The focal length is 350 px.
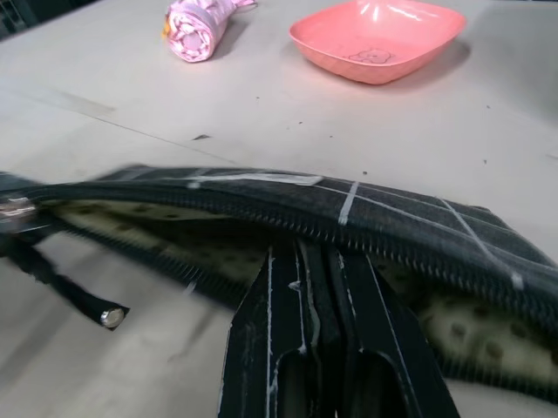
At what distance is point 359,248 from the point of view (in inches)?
2.88

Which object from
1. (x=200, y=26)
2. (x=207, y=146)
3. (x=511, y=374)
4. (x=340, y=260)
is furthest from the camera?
(x=200, y=26)

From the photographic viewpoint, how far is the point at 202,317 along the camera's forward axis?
0.567 feet

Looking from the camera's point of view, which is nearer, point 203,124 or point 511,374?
point 511,374

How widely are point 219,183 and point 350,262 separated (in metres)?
0.042

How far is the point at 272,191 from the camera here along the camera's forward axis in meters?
0.086

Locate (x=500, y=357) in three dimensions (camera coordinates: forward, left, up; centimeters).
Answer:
(9.0, -5.9, -3.9)

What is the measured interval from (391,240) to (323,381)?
0.104 feet

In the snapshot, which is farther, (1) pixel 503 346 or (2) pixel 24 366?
(2) pixel 24 366

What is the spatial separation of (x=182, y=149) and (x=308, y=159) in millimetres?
100

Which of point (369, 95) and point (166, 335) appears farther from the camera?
point (369, 95)

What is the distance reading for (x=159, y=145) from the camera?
276 millimetres

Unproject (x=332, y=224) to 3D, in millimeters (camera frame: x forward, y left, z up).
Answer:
(75, -13, -3)

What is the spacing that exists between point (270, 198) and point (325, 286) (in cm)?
2.6

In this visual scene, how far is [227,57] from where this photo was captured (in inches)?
14.65

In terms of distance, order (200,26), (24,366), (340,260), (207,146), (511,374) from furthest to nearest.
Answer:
(200,26) > (207,146) > (24,366) > (511,374) > (340,260)

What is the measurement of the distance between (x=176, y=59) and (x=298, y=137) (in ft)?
0.697

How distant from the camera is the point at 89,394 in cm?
15.5

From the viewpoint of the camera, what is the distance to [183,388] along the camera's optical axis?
152 millimetres

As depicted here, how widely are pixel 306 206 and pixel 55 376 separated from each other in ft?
0.524

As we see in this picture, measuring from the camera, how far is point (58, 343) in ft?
0.567

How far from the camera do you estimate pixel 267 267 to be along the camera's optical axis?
7.0cm

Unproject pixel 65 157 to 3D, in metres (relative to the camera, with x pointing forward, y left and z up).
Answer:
(0.281, 0.172, 0.044)
